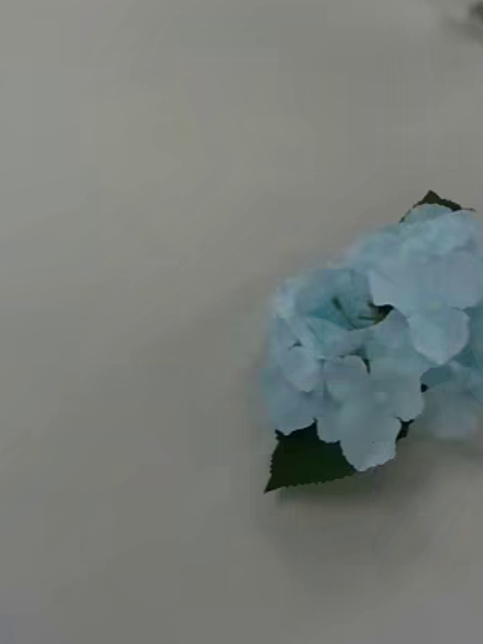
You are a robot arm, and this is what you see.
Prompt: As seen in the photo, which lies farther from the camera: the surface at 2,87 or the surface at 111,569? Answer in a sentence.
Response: The more distant is the surface at 2,87.

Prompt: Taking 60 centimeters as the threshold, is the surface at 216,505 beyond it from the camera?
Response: No.

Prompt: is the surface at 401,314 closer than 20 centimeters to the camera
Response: No.

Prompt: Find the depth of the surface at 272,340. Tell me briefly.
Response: Approximately 37.4 centimeters.

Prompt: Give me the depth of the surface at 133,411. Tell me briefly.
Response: Approximately 36.3 centimeters.

